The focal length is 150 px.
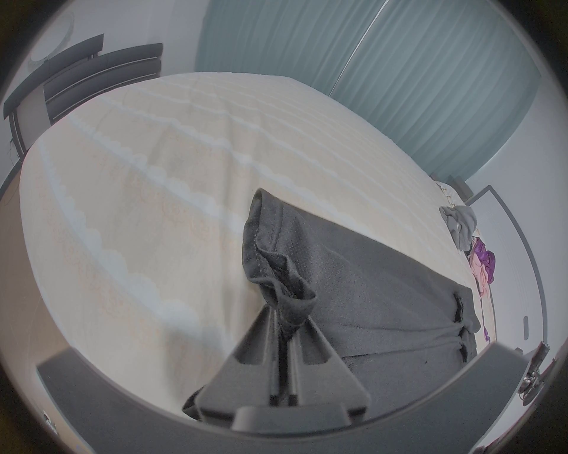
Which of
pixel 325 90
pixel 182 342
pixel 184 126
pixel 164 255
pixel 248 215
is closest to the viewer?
pixel 182 342

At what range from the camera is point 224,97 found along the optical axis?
0.246 m

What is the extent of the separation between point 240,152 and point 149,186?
0.342 ft

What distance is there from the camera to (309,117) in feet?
1.090

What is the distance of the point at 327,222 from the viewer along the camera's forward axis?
0.516ft

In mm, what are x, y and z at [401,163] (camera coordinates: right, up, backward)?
(511, 278, -534)

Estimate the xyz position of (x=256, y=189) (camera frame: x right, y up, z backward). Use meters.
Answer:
(-0.027, 0.037, -0.147)

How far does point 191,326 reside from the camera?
0.072 meters

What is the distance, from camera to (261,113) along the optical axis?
250 millimetres

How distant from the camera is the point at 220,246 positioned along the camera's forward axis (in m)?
0.107

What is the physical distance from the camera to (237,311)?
0.087 metres

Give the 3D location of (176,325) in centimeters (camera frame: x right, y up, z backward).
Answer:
(-6.2, -5.8, -6.9)

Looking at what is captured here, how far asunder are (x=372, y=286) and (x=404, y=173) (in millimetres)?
533

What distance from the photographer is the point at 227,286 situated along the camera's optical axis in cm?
9.4

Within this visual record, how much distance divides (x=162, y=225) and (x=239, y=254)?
6.3cm

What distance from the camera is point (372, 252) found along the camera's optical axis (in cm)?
15.7

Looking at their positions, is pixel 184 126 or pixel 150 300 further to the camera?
pixel 184 126

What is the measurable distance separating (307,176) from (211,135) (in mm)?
133

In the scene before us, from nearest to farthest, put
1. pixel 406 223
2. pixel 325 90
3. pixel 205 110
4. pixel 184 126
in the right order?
pixel 184 126 → pixel 205 110 → pixel 406 223 → pixel 325 90

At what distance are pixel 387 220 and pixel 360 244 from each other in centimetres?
10.1

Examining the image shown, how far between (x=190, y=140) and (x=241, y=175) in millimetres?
80

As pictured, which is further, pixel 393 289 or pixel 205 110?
pixel 205 110

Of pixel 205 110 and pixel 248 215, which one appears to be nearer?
pixel 248 215
